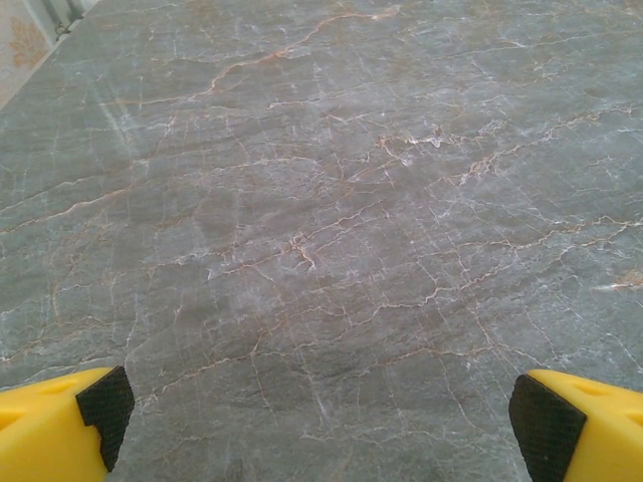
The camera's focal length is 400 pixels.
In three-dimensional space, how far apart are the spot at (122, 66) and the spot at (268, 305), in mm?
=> 247mm
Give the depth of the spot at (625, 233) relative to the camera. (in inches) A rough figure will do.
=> 7in
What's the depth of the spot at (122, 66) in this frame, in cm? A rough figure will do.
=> 31cm
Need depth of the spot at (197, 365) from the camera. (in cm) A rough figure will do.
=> 16cm
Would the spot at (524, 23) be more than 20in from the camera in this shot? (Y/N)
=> N
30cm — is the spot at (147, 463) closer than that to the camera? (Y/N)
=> Y
